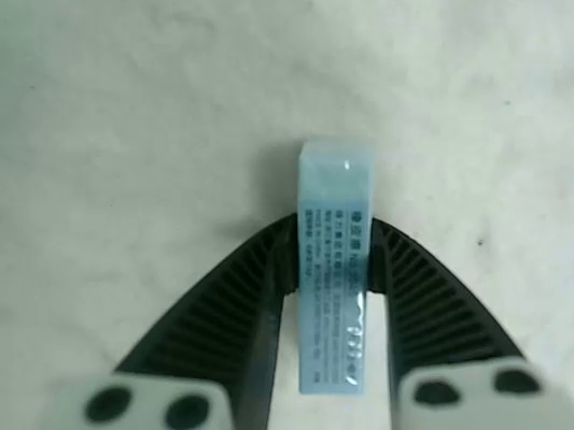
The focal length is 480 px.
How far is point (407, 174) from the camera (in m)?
0.144
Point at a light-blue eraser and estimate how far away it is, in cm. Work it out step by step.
Pixel: (336, 169)
Edges: (329, 392), (337, 142)
Size in pixels = √((337 - 329)² + (392 - 142)²) = 250 px
Actual size ≈ 6.8 cm
Depth = focal length × actual size / size in pixels = 480 × 6.8 / 250 = 13.1 cm
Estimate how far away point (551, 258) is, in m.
0.151
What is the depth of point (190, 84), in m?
0.135
